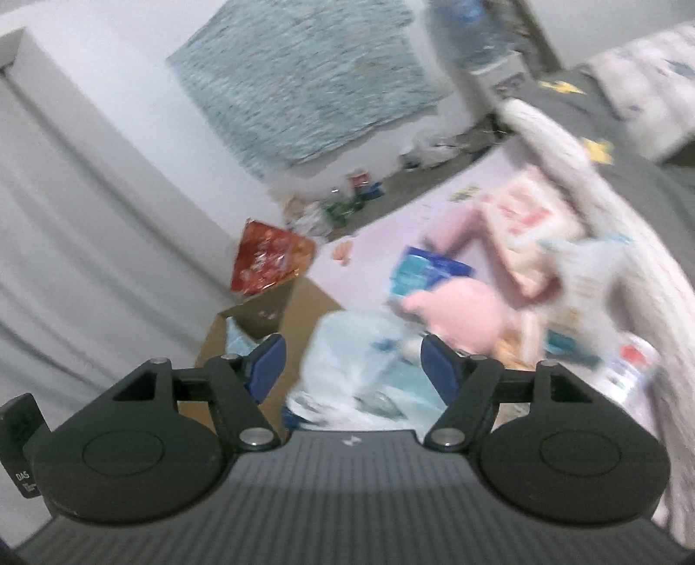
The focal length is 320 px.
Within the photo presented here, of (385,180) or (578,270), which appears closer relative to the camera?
(578,270)

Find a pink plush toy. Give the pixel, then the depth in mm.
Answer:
(461, 315), 321 mm

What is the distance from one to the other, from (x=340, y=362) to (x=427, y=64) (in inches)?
65.64

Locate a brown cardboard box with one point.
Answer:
(278, 313)

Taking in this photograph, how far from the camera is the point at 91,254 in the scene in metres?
1.20

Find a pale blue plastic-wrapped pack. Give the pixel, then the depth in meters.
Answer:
(352,352), 0.355 meters

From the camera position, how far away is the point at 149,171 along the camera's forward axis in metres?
1.37

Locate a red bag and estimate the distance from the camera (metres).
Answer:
[269, 257], 1.721 metres

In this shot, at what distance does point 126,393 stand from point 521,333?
319mm

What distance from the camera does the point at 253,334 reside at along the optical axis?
2.263ft

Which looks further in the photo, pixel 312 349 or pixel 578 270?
pixel 312 349

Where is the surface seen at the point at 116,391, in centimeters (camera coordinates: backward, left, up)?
(-6.5, 6.3, -3.3)

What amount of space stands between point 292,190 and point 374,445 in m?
2.10

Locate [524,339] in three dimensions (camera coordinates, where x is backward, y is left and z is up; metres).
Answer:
(-0.280, -0.168, -0.071)

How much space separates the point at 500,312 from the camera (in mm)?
328

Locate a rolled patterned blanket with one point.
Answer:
(565, 144)

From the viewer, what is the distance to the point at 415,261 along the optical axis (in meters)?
0.46

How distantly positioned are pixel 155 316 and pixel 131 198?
26.19 inches

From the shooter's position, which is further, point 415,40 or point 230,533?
point 415,40

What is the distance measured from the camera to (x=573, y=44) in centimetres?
111.0

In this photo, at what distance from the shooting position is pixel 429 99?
1.58 meters

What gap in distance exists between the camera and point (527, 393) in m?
0.07
